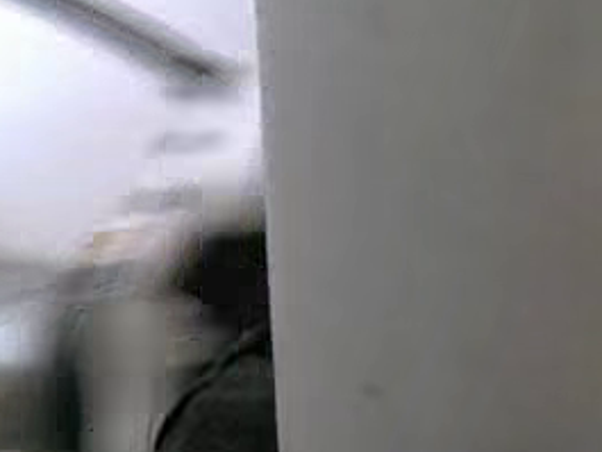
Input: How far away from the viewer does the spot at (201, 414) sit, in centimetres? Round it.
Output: 8 cm
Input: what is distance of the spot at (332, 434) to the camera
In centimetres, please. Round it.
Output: 6 cm
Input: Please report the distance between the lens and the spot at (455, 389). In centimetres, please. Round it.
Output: 5 cm
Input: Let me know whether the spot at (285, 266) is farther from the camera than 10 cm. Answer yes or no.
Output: No
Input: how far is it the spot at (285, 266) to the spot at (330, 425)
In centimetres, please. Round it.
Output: 1 cm
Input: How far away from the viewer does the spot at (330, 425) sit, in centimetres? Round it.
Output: 6 cm
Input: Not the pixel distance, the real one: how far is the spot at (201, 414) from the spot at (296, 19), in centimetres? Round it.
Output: 3 cm
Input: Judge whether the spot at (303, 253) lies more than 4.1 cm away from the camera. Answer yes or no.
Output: Yes
